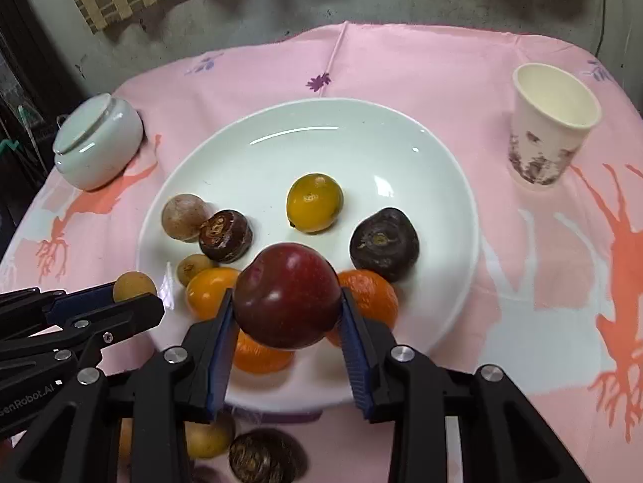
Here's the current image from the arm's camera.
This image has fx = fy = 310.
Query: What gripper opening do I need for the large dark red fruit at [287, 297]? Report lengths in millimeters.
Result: ~36 mm
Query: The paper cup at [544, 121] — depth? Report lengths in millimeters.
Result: ~136 mm
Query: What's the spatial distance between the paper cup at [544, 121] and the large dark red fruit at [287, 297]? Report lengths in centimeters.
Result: ~18.8 cm
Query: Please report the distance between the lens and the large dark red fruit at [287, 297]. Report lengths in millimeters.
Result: ~94 mm
